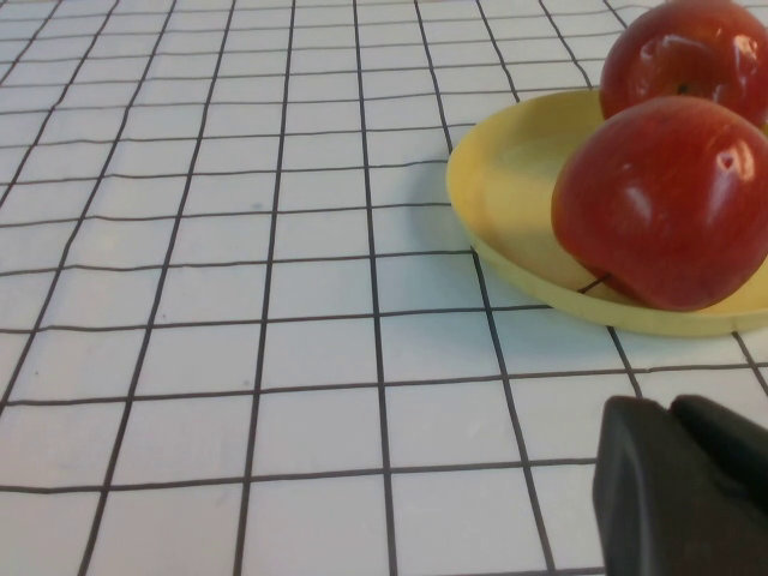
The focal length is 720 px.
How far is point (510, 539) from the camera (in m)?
0.225
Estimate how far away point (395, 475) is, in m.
0.243
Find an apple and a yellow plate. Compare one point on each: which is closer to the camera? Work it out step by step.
Apple: at (660, 198), depth ≈ 24.5 cm
Yellow plate: at (505, 165), depth ≈ 37.3 cm
Compare the depths: 24.5 < 37.3
Closer: apple
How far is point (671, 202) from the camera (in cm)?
24.4
